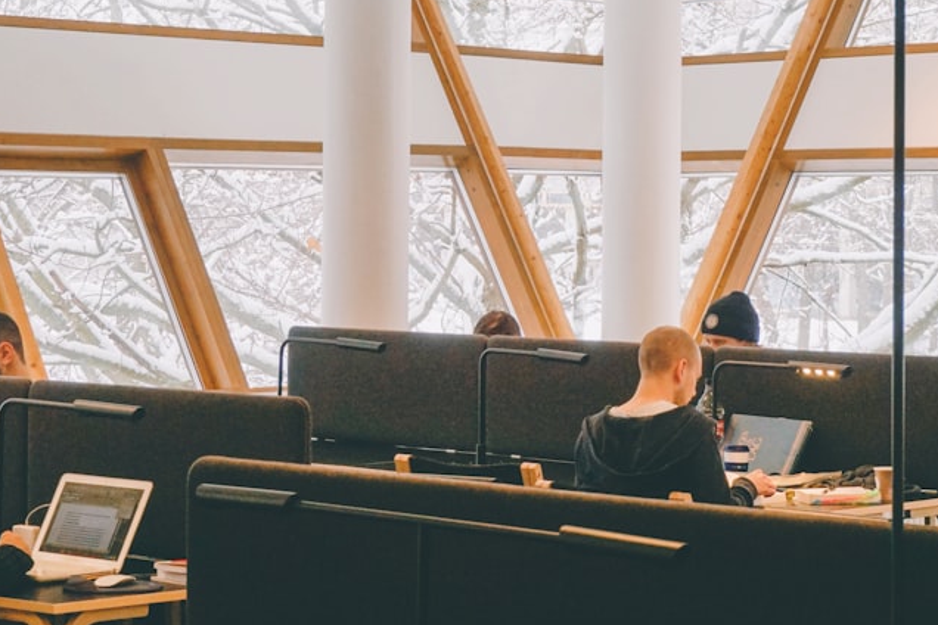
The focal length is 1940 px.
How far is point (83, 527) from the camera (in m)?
4.953
